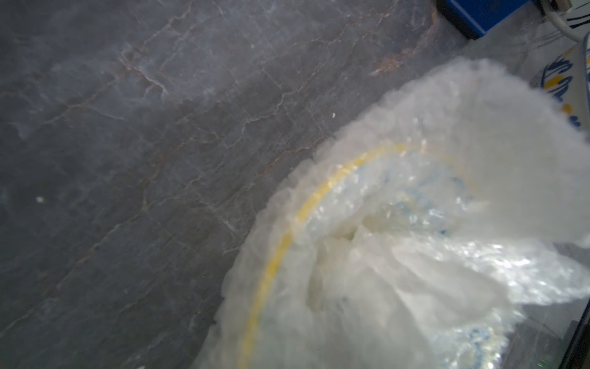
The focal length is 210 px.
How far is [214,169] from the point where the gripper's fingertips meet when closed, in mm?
69

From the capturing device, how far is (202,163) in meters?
0.096

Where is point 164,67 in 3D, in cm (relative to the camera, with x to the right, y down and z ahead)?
(-5.7, -4.9, 9.1)

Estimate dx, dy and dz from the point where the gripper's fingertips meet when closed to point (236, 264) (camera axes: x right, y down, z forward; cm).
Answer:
(-2.8, -1.4, 0.5)

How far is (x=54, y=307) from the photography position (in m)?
0.074

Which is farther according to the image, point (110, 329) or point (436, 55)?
point (436, 55)

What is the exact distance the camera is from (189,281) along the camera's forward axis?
0.092m

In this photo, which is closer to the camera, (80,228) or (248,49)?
(80,228)

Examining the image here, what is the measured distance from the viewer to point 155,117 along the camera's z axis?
0.089m

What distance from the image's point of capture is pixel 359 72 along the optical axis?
13.8 cm

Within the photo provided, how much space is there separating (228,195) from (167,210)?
0.026 m

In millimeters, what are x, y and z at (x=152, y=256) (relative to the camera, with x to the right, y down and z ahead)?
(-59, 28, 87)

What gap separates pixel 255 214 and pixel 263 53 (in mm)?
80

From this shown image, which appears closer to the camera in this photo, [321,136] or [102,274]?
[102,274]

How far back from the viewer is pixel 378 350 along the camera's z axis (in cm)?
10.2

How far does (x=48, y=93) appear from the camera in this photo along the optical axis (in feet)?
0.248

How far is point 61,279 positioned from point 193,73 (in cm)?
9.2

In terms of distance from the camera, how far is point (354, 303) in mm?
105

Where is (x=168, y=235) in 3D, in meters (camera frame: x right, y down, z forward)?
(-0.054, 0.020, 0.090)

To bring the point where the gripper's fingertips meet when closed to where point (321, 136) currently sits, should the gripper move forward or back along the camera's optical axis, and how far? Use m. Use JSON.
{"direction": "forward", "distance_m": 0.028}

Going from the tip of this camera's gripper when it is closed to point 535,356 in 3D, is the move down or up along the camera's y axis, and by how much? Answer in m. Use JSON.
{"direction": "down", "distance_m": 0.124}

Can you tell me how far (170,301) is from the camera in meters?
0.089

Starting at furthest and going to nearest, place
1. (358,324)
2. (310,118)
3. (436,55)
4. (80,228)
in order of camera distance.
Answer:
(436,55), (310,118), (358,324), (80,228)

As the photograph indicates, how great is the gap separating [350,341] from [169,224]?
0.083 metres

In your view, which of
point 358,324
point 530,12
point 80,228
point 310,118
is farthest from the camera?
point 530,12

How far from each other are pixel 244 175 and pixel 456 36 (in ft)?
0.746

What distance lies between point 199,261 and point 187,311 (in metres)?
0.021
